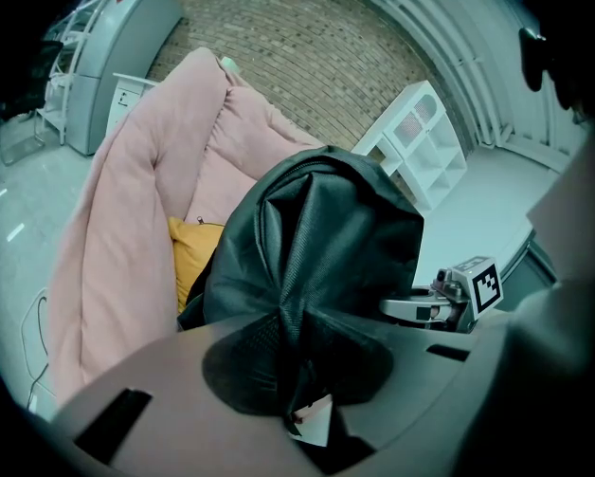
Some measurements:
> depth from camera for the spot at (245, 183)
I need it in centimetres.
Estimated at 35.2 centimetres.
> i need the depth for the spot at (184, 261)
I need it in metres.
It's about 0.193 metres away.
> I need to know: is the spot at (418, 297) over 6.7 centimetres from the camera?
Yes.
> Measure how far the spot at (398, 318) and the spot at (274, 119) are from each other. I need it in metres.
0.482 metres or so.
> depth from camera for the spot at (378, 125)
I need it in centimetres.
Roughly 84.1 centimetres.
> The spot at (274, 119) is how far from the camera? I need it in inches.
Somewhere near 12.0 inches.
